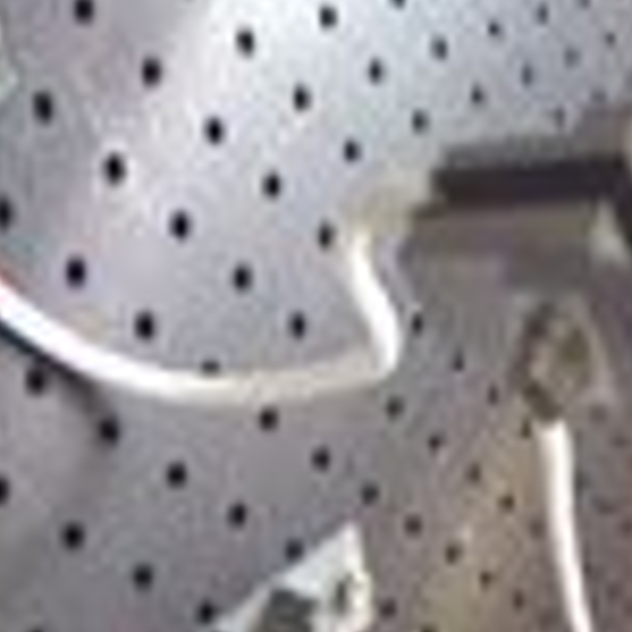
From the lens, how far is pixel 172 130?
0.251 m

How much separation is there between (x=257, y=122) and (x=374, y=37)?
57mm

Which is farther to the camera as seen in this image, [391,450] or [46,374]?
[391,450]

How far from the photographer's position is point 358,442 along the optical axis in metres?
0.303

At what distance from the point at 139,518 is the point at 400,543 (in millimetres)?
109

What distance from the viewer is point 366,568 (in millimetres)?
308

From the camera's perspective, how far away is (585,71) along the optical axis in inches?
15.32

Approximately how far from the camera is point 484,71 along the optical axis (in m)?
0.341

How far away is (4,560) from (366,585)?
0.126 metres

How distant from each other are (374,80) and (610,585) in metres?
0.231

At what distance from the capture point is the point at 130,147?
242 mm

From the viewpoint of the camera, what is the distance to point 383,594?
1.030 ft

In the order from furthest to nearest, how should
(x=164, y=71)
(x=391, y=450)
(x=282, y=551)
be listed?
(x=391, y=450)
(x=282, y=551)
(x=164, y=71)

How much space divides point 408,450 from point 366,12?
118mm

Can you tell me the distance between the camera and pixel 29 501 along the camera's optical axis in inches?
8.92

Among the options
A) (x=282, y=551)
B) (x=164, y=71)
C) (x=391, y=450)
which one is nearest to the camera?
(x=164, y=71)

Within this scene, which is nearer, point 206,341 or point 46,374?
point 46,374

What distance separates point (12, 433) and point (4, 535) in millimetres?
21

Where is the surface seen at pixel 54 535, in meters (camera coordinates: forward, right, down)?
(0.231, -0.070, 0.045)

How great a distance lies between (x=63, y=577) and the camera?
0.233 m

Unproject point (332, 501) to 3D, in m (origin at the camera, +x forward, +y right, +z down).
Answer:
(0.296, 0.006, 0.047)

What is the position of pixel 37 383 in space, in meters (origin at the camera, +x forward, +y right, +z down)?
(0.235, -0.076, 0.014)

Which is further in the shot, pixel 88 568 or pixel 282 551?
pixel 282 551
